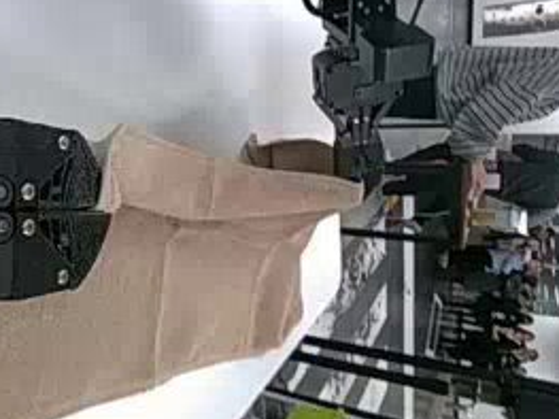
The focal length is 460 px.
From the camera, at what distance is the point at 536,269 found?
9.013m

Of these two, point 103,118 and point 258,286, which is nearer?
point 103,118

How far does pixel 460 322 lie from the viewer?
30.444 ft

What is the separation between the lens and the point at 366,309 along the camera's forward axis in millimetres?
4234

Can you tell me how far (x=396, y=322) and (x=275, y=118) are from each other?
5.142 metres

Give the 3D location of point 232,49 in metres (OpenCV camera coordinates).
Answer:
(-0.057, -0.193, 0.555)

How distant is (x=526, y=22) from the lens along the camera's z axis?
7.301 meters

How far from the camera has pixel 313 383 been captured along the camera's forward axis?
10.274ft

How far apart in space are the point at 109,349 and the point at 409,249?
5.730 metres

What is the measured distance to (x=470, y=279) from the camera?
9034 mm

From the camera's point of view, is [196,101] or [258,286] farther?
[258,286]

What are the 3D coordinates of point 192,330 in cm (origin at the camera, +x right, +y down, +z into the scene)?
(-9.5, 13.1, 49.6)

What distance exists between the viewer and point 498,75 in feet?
6.020

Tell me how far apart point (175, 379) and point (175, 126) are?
0.269 m

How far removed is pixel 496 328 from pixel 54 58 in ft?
33.119

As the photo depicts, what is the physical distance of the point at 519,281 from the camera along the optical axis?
8.861m

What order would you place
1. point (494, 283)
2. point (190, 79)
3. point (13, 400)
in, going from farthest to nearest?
point (494, 283) → point (190, 79) → point (13, 400)
